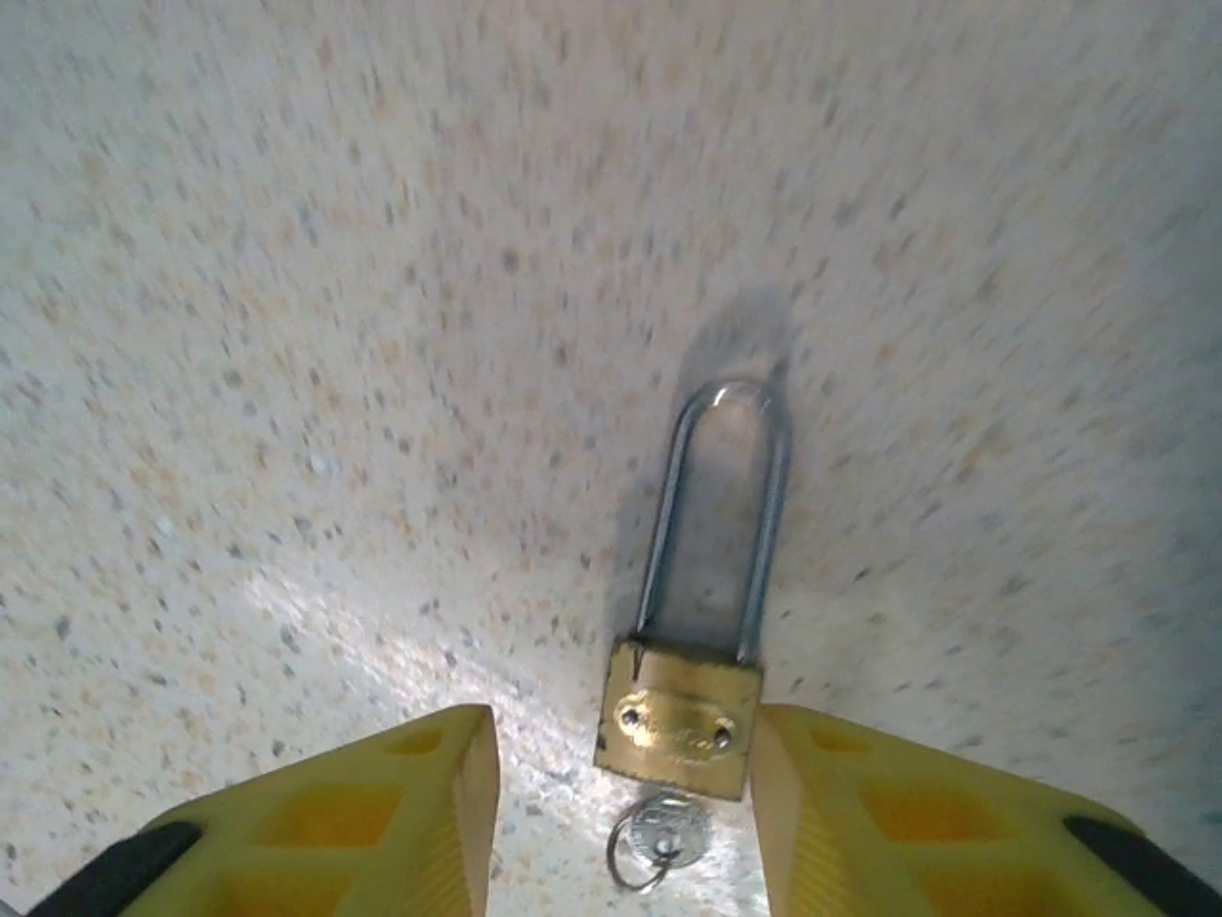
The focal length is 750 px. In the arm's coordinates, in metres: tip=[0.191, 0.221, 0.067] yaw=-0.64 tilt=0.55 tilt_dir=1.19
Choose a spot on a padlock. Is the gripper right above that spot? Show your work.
Padlock: pixel (682, 717)
Spot straight below the gripper: (664, 666)
Gap right in the picture ≈ 0.003 m
Gap up in the picture ≈ -0.009 m
Picture right, in the arm's axes = (cos(yaw), sin(yaw)) = (cos(-0.64), sin(-0.64)) = (0.802, -0.597)
Picture up, in the arm's axes = (-sin(yaw), cos(yaw)) = (0.597, 0.802)
Move = gap right × picture right + gap up × picture up = 0.003 × (0.802, -0.597) + (-0.009) × (0.597, 0.802) = (-0.003, -0.009) m
Target = tip + move = (0.191, 0.221) + (-0.003, -0.009) = (0.188, 0.212) m
Distance to move = √((-0.003)² + (-0.009)²) = 0.009 m
Lined up (within 0.02 m)? 0.009 < 0.02, so yes
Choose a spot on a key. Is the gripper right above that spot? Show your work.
Key: pixel (659, 841)
Spot straight below the gripper: (664, 666)
Gap right in the picture ≈ -0.003 m
Gap up in the picture ≈ -0.037 m
Picture right, in the arm's axes = (cos(yaw), sin(yaw)) = (cos(-0.64), sin(-0.64)) = (0.802, -0.597)
Picture up, in the arm's axes = (-sin(yaw), cos(yaw)) = (0.597, 0.802)
Move = gap right × picture right + gap up × picture up = -0.003 × (0.802, -0.597) + (-0.037) × (0.597, 0.802) = (-0.024, -0.028) m
Target = tip + move = (0.191, 0.221) + (-0.024, -0.028) = (0.167, 0.193) m
Distance to move = √((-0.024)² + (-0.028)²) = 0.037 m
Lined up (within 0.02 m)? 0.037 ≥ 0.02, so no
